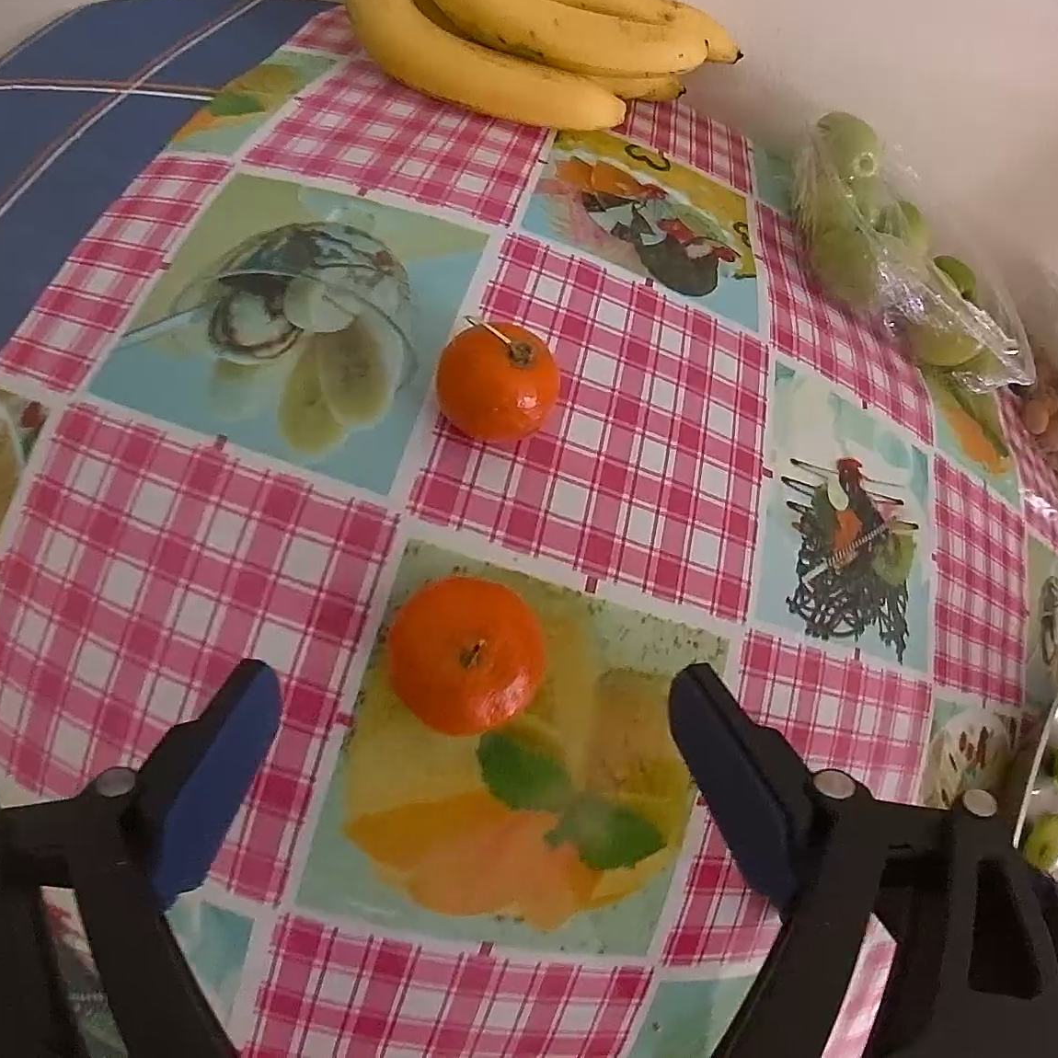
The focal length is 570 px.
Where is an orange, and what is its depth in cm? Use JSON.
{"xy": [468, 657], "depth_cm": 12.3}
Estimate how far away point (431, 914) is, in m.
0.129
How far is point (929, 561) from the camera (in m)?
0.202
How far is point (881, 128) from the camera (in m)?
0.232
